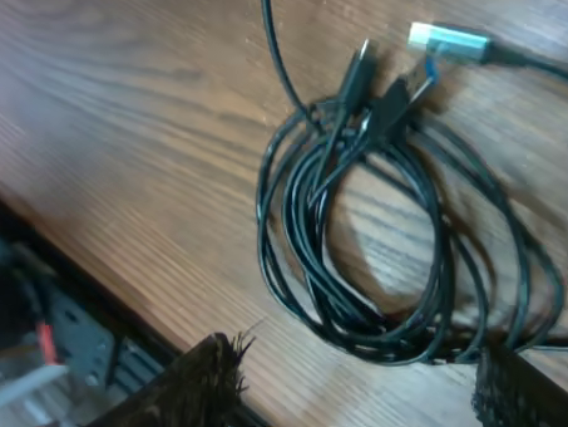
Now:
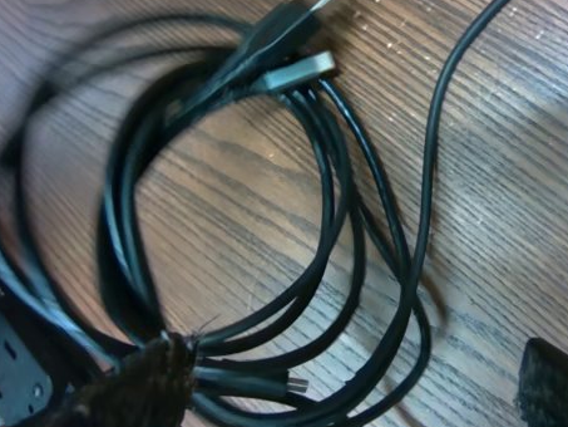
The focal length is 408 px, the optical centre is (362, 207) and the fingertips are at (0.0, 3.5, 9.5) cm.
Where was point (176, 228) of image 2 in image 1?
[192, 193]
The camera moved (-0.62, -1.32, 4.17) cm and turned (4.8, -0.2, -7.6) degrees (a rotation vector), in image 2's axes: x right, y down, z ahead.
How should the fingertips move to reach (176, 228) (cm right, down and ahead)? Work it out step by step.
Same point in image 1: (192, 193)
Lens distortion: small
Without the rotation = (192, 193) rotated by (-4.8, 0.2, 7.6) degrees = (195, 205)
Parallax in y = 205 - 228 = -23 px
Pixels from centre = 205 - 207 = -2 px
Depth = (focal length × move down - pixels from centre × move ahead) / parallax = (408 × (-1.32) - (-2) × 4.17) / (-23) = (-538.56 - (-8.34)) / (-23) = -530.22 / (-23) = 23.1 cm
Right of the camera = (x - centre x) × depth / focal length = (176 - 362) × 23.1 / 408 = -10.5 cm
Down from the camera = (y - centre y) × depth / focal length = (228 - 207) × 23.1 / 408 = 1.2 cm
From the fingertips = (right, down, depth) - fingertips = (-10.5, 1.2, 23.1) - (0.0, 3.5, 9.5) = (-10.5, -2.3, 13.6) cm
Between the fingers? no
